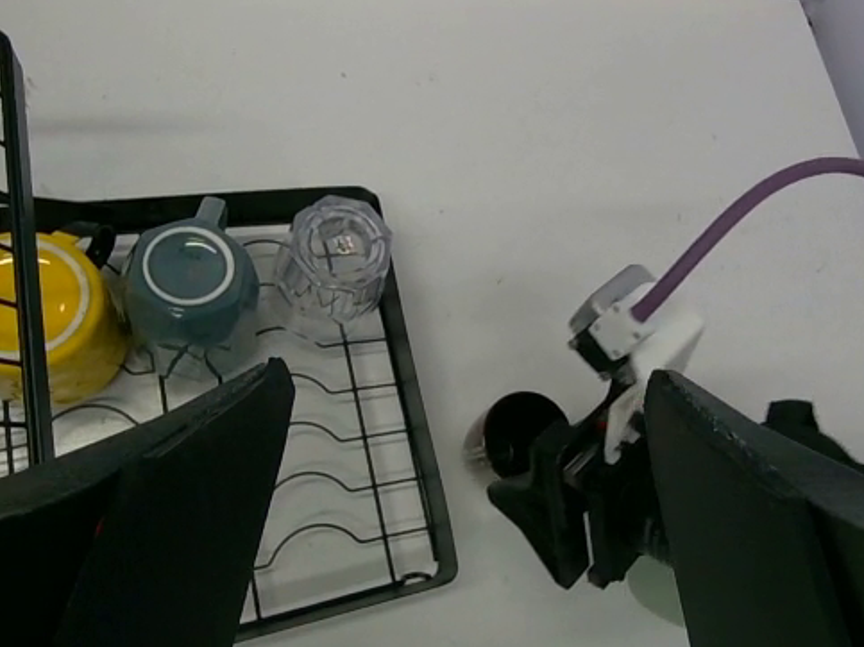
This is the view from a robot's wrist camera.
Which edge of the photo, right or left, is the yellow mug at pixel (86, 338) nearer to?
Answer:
Left.
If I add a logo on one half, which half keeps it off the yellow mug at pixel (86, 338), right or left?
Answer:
Right.
